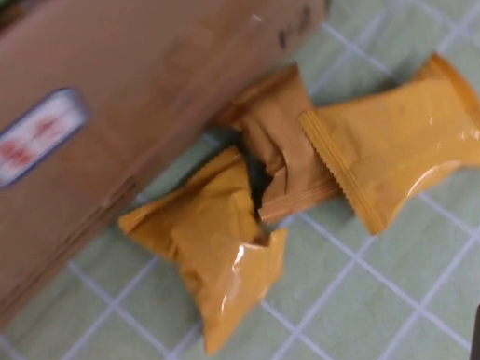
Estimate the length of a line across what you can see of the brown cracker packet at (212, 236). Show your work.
Physical size ≈ 7.3 cm
Edges: (180, 189), (257, 302)
Size in the image = √((257 - 180)² + (302 - 189)²) = 137 px
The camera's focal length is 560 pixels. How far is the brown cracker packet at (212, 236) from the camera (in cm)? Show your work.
Distance = focal length · physical size / size in the image = 560 · 7.3 / 137 = 29.8 cm
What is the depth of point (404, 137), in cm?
29.9
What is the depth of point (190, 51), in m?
0.240
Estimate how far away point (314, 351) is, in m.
0.286
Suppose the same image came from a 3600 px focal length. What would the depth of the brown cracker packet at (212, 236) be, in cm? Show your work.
Distance = focal length · physical size / size in the image = 3600 · 7.3 / 137 = 191.8 cm
